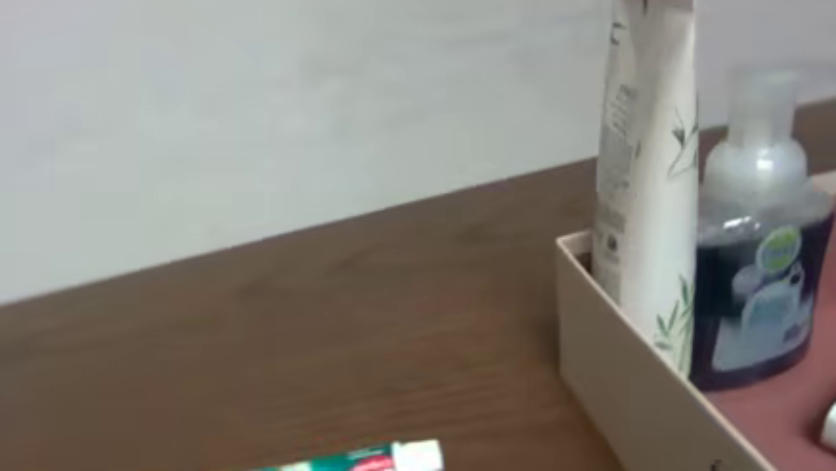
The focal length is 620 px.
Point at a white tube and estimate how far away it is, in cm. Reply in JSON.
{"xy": [649, 112], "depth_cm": 23.6}
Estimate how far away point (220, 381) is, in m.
0.426
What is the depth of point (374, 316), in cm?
46.1
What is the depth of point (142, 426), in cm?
39.9
